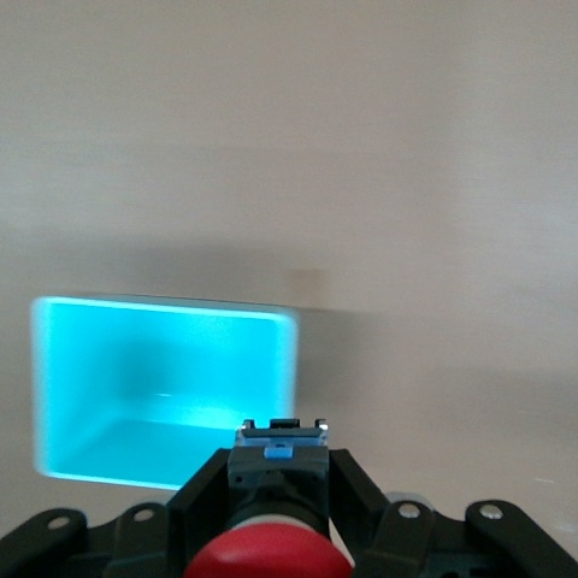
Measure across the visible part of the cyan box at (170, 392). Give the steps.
True size ≈ 15.7 cm
Endpoints: (35, 385), (292, 400)
Size in the image = sqrt((292 - 35)^2 + (400 - 385)^2) = 257 px
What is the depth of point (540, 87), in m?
0.293
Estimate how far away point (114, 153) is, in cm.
31.9
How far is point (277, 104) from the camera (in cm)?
30.7
